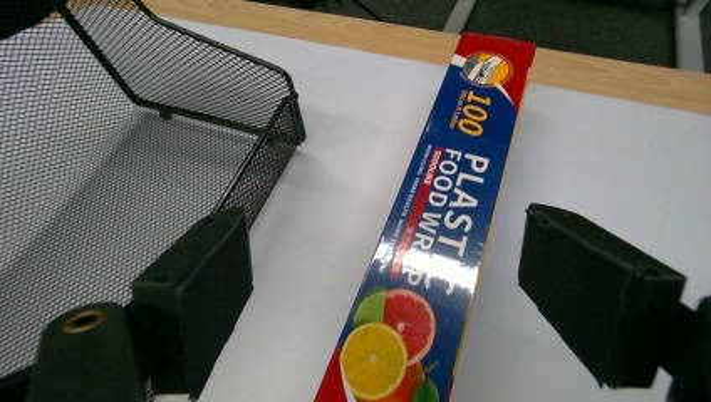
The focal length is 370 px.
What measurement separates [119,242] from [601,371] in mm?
283

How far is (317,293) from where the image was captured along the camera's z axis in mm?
229

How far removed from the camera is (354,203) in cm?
26.0

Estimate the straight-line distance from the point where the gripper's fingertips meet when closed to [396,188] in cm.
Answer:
15.5

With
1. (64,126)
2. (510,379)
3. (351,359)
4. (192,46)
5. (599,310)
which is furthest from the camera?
(64,126)

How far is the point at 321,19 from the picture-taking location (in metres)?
0.408

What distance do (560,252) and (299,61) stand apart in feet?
1.033

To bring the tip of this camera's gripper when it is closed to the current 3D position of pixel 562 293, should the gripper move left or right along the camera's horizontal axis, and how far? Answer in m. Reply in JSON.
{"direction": "right", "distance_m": 0.038}

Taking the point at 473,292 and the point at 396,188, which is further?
the point at 396,188

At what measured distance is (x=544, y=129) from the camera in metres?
0.283

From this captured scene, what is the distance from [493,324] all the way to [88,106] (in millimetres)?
348

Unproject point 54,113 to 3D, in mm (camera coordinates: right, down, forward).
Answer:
(-235, -70, 284)

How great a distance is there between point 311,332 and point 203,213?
117 mm

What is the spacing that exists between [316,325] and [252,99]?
15.9 cm

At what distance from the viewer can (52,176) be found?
292 mm

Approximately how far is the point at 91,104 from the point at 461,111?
0.971ft

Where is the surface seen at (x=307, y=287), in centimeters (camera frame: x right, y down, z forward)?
(-2.9, 5.4, 23.1)

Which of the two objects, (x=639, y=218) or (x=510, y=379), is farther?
(x=639, y=218)

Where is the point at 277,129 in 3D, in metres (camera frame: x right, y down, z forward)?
(-0.051, -0.048, 0.241)

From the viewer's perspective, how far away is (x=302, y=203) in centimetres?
26.3

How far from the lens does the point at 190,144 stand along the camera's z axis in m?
0.295

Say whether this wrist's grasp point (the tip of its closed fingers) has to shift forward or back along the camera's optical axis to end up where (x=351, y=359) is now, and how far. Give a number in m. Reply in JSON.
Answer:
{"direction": "forward", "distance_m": 0.047}

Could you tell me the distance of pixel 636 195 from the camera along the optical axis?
249mm

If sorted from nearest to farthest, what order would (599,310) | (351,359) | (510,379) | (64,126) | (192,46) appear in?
(599,310) < (351,359) < (510,379) < (192,46) < (64,126)

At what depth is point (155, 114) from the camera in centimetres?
31.9

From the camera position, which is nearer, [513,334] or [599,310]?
[599,310]

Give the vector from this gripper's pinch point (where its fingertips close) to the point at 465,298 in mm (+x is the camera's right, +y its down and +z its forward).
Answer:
(43, 37, 56)
